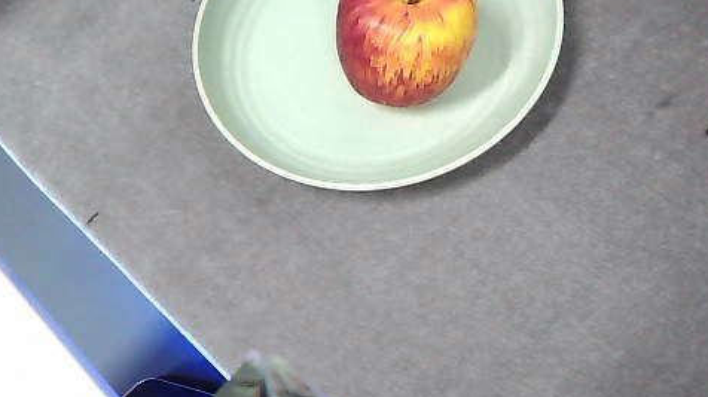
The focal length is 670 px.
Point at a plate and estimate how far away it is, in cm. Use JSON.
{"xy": [268, 58], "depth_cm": 40.3}
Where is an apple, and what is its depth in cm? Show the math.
Location: (405, 23)
Edges: (336, 25), (476, 25)
Apparent span = 476 - 336 = 140 px
True span ≈ 6.9 cm
Depth = focal length · true span / apparent span = 670 · 6.9 / 140 = 33.0 cm
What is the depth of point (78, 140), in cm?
41.3
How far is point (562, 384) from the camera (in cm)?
31.1
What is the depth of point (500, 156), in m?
0.355
